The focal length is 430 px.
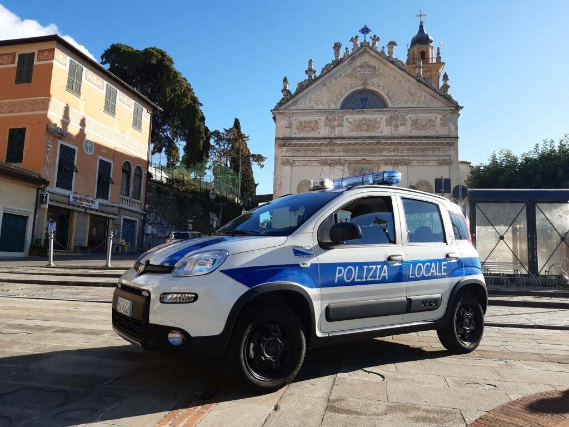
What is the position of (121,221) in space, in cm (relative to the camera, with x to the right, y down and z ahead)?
(-1070, 53, 2809)

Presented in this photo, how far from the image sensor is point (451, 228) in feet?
15.8

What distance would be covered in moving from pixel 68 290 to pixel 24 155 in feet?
52.2

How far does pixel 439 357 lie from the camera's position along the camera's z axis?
14.8ft

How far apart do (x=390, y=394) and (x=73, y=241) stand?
24.2 m

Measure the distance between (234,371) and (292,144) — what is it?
39.0 meters

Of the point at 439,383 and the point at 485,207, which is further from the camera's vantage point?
the point at 485,207

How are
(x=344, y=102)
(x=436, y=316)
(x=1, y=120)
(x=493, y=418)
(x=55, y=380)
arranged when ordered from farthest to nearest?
(x=344, y=102)
(x=1, y=120)
(x=436, y=316)
(x=55, y=380)
(x=493, y=418)

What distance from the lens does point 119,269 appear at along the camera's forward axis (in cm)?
1438

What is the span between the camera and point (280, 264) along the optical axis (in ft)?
11.0

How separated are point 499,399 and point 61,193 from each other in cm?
2429

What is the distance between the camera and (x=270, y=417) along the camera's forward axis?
279cm

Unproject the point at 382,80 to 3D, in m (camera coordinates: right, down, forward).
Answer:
(9.25, -12.63, 40.62)

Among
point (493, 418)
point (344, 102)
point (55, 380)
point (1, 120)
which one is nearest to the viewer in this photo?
point (493, 418)

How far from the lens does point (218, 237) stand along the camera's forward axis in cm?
371

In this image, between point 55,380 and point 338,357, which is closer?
point 55,380

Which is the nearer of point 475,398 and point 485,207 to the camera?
point 475,398

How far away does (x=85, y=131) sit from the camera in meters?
24.9

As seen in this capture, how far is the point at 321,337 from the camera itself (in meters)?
3.48

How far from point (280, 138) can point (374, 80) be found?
1044cm

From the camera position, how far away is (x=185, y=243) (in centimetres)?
354

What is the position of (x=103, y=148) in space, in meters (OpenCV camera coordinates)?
(-11.20, -4.00, 26.42)

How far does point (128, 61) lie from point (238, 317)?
39315 mm
